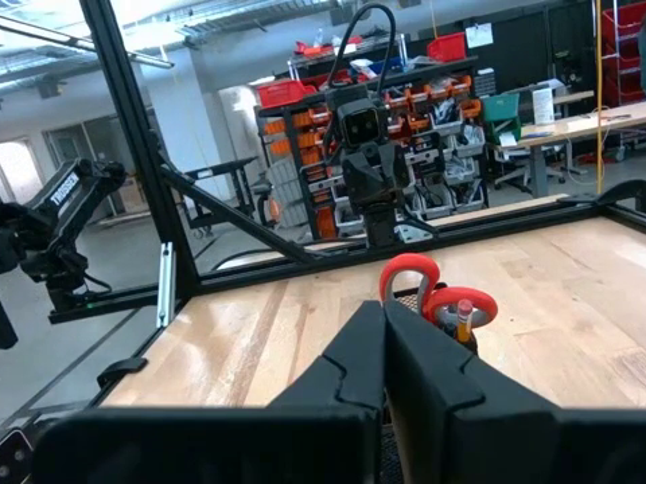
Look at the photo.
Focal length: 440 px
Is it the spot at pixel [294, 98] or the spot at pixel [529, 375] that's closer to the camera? The spot at pixel [529, 375]
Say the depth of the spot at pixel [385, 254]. 73.9 cm
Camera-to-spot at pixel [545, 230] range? 69.7 cm
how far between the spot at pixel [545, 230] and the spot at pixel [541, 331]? 31.5 cm
